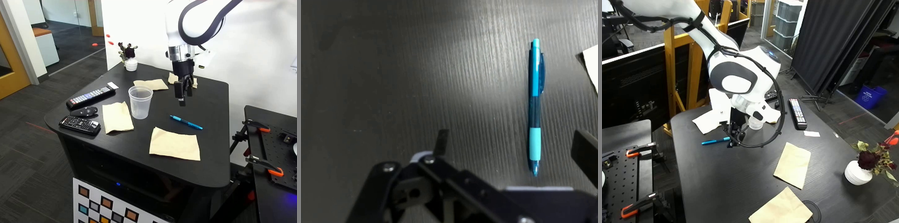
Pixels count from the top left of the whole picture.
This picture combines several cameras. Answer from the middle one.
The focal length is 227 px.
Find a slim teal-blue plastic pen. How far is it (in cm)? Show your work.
Pixel: (535, 108)
Endpoints: (534, 175), (537, 38)
Size in pixels = √((537 - 534)² + (175 - 38)²) = 137 px
True size ≈ 13.8 cm
Depth = focal length × true size / size in pixels = 227 × 13.8 / 137 = 22.9 cm
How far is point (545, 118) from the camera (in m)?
0.233
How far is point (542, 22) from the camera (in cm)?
23.1
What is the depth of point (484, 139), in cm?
22.8
